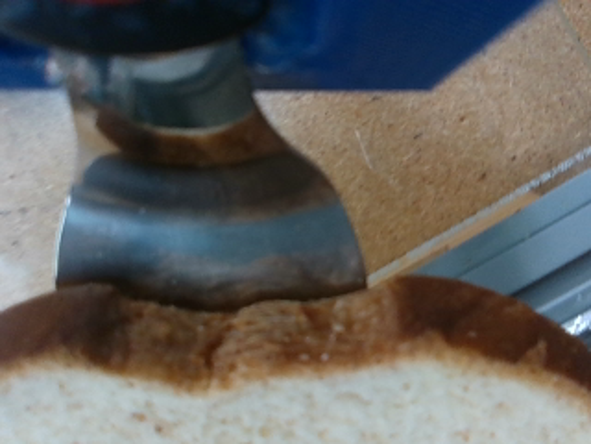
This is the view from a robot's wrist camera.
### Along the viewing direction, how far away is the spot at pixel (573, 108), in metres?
~0.25 metres

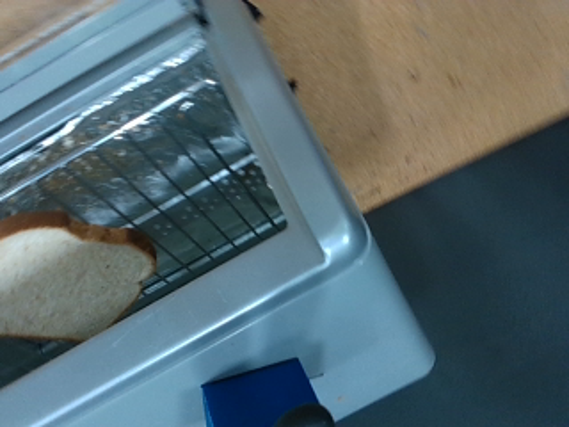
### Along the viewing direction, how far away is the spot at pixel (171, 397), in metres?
~0.26 metres

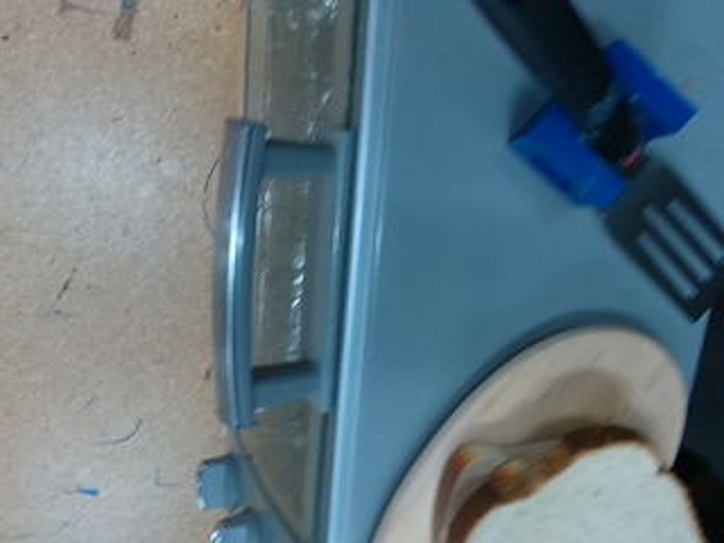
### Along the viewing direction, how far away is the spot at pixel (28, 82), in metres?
~0.46 metres

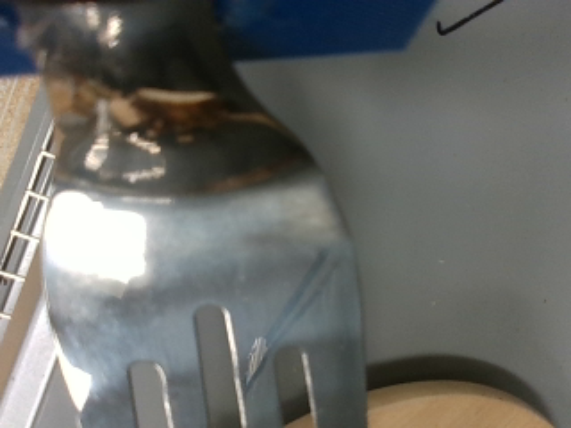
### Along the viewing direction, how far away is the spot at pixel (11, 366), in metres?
~0.14 metres

